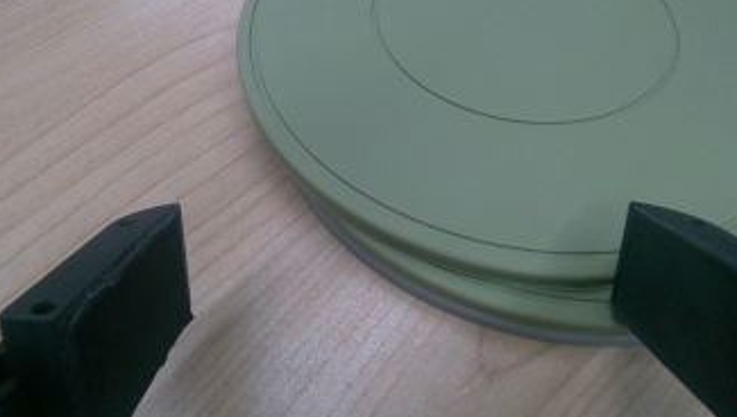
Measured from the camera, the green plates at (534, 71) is 5 inches away.
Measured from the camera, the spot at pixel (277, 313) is 4 inches away.
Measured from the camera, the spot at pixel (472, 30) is 5 inches away.
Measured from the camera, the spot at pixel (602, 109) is 5 inches away.
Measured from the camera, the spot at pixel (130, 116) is 6 inches away.
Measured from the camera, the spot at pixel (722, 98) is 5 inches away.
